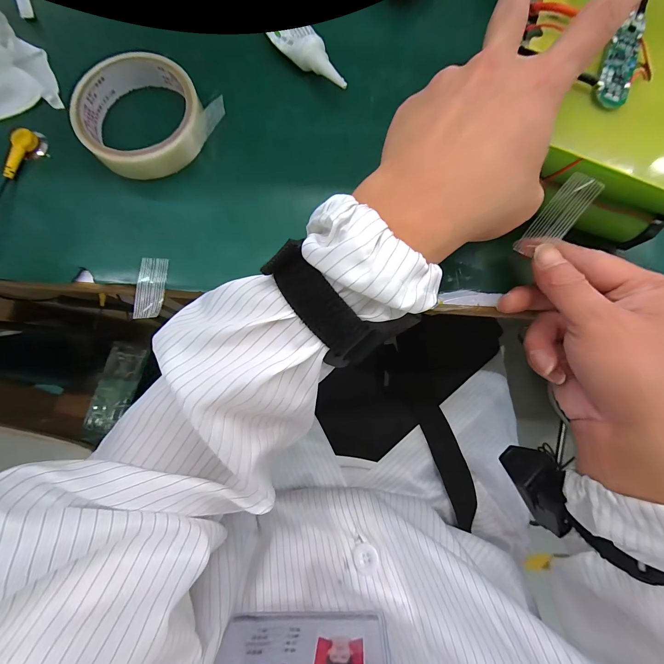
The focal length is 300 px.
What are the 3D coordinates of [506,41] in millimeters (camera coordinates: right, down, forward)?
(83, -139, 143)

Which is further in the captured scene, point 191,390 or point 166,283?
point 166,283

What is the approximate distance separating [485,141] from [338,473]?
1.017 ft

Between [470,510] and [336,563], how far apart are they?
0.151 meters

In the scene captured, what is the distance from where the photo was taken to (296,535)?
254 millimetres

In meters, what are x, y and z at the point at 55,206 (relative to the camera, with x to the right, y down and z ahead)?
(-0.211, -0.096, 0.228)

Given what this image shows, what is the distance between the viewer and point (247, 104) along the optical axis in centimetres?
24.6

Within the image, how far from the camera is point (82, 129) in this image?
21.7cm

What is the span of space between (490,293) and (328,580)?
0.819 feet

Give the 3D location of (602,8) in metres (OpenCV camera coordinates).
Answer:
(0.121, -0.145, 0.133)

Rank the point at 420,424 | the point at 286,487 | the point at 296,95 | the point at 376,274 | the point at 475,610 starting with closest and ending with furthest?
the point at 376,274 → the point at 475,610 → the point at 296,95 → the point at 286,487 → the point at 420,424

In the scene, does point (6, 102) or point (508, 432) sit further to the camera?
point (508, 432)

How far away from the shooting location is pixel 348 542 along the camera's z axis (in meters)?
0.244

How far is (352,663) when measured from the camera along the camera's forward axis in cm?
15.1

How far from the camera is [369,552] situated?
0.234 meters

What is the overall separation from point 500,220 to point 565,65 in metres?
0.071

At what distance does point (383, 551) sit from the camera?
0.230m

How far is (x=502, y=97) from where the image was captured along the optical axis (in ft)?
0.426

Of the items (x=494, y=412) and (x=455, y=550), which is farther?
(x=494, y=412)

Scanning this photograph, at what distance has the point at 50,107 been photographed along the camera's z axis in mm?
240

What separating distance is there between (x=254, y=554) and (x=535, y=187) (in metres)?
0.318

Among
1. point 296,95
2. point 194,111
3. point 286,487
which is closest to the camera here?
point 194,111

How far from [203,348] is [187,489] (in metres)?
0.071
